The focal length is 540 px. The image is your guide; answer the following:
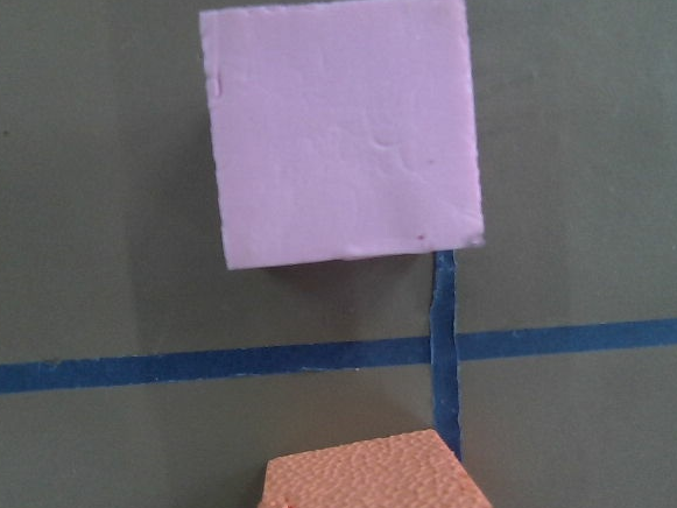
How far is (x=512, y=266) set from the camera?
19.2cm

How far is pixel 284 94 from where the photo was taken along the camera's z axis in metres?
0.13

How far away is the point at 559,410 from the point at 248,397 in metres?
0.11

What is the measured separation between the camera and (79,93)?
0.18m

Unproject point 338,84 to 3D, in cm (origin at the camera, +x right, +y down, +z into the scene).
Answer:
(0.0, -4.0, 12.7)

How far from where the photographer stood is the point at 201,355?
18.4 centimetres

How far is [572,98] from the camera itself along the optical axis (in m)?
0.19

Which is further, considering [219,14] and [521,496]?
[521,496]

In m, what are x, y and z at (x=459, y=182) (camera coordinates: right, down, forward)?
(0.029, -0.017, 0.130)

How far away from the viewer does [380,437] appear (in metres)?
0.19

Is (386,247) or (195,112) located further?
(195,112)

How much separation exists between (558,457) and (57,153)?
8.02 inches

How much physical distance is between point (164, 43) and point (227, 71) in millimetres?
72

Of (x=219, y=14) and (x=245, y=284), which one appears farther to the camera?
(x=245, y=284)

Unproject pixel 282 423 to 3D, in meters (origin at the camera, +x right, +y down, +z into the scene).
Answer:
(-0.019, 0.059, 0.187)

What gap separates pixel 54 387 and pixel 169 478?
0.05 meters

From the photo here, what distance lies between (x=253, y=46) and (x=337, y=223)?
45 millimetres

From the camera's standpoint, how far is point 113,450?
0.598ft

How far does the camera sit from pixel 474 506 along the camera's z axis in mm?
135

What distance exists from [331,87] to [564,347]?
0.421 ft

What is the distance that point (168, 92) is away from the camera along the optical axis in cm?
18.3
